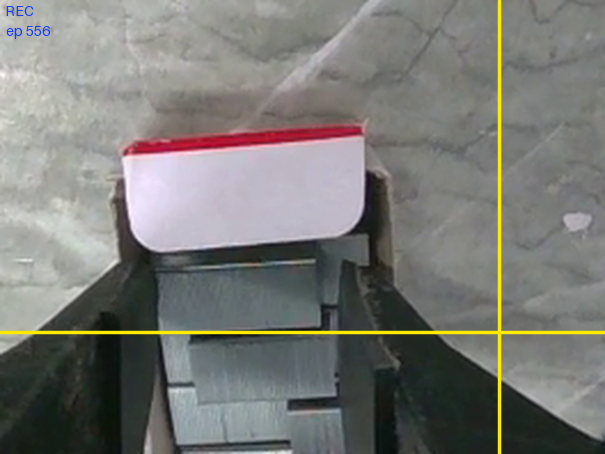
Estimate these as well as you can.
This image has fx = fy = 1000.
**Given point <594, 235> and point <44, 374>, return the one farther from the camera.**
Point <594, 235> lies farther out.

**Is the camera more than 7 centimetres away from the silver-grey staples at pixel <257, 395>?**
Yes

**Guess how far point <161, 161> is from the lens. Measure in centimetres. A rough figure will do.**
14 centimetres, roughly.

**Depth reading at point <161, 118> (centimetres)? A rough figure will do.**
About 15 centimetres.

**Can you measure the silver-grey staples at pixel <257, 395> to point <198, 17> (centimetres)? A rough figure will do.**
approx 6 centimetres

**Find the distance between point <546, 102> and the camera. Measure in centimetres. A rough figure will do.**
Point <546, 102> sits about 15 centimetres away.

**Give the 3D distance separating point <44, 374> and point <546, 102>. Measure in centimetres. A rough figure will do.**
About 9 centimetres.

